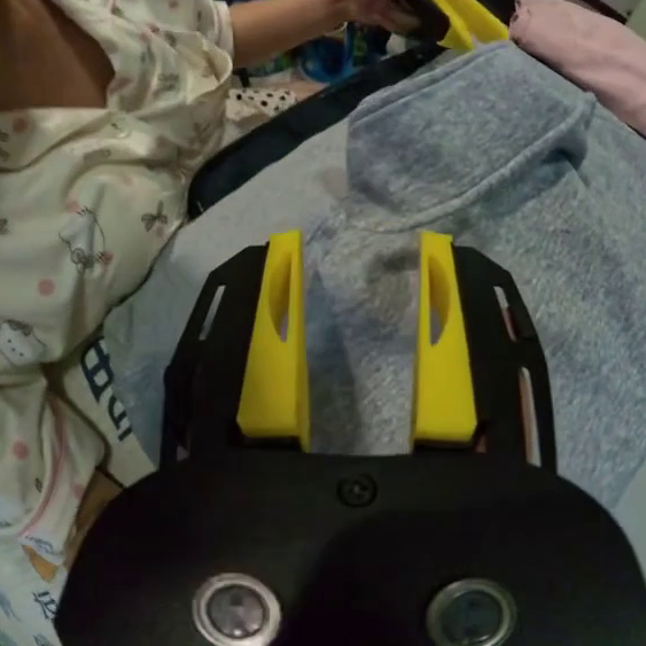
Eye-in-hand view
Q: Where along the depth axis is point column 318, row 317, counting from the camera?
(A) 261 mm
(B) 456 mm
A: A
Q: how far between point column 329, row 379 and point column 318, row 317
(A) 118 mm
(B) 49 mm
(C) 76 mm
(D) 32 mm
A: B
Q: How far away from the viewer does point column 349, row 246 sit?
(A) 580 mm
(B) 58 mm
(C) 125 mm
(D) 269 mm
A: D
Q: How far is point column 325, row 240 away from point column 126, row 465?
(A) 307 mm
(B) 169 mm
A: A
